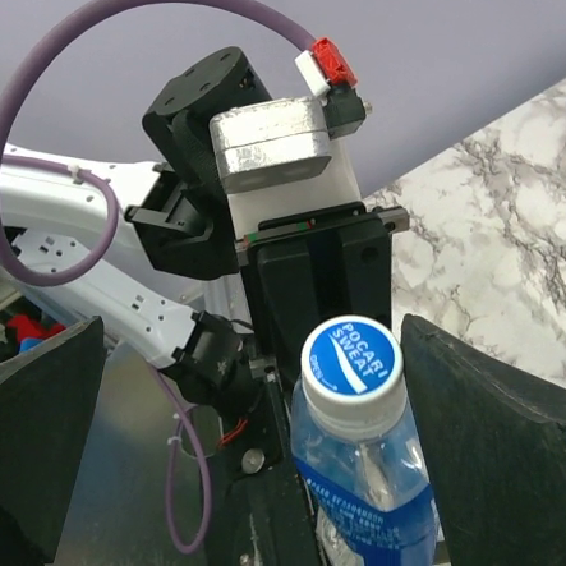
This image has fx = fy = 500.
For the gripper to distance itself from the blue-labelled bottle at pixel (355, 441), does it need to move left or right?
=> left
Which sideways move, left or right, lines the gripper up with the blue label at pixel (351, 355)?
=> right
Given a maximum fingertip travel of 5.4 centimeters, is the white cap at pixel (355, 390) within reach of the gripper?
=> yes
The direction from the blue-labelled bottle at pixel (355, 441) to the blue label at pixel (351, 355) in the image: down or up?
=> up
